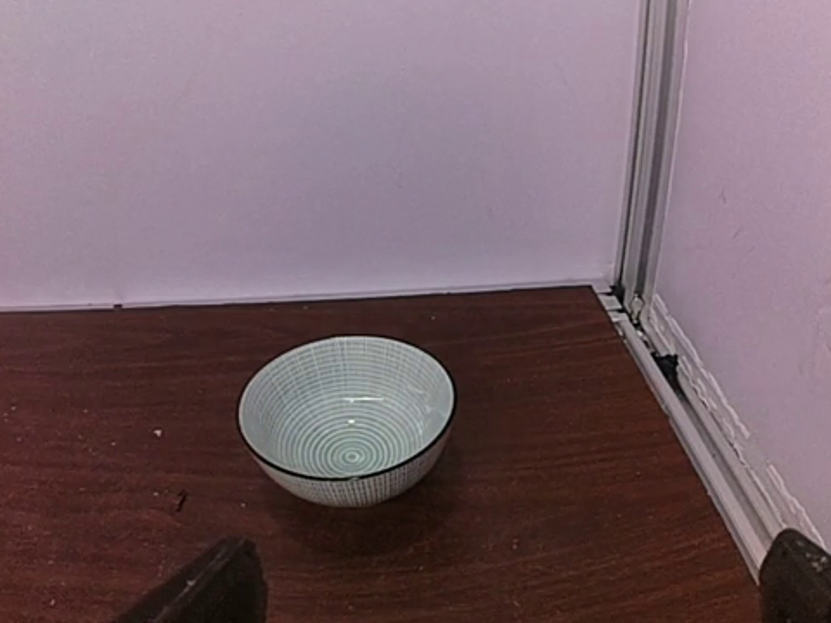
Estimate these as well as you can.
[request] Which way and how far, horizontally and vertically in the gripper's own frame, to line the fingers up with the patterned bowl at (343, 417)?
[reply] 3.5 inches left and 4.6 inches down
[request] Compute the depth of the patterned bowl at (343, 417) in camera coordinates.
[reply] ~12.3 inches
